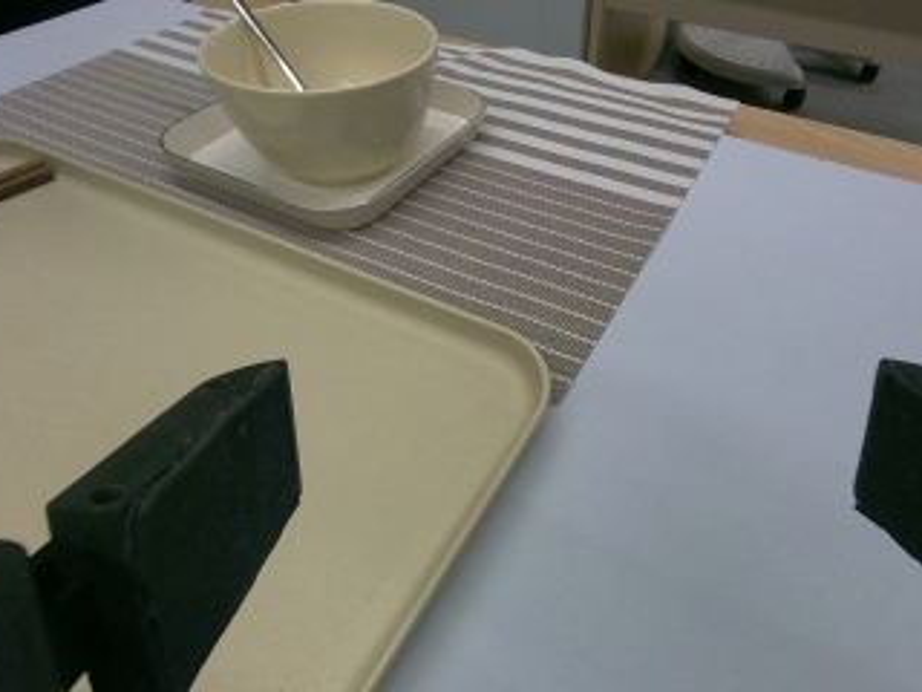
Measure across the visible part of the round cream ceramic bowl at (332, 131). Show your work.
Actual size ≈ 10.1 cm
Opposite edges: (214, 92), (427, 92)
Size in the image = 427 - 214 = 213 px
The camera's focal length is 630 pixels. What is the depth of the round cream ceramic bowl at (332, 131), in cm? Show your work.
Distance = focal length × actual size / size in the image = 630 × 10.1 / 213 = 29.9 cm
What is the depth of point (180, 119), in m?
0.365
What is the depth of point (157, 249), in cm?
30.5
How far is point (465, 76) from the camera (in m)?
0.450
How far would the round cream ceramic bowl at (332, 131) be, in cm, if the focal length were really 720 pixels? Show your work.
Distance = focal length × actual size / size in the image = 720 × 10.1 / 213 = 34.1 cm
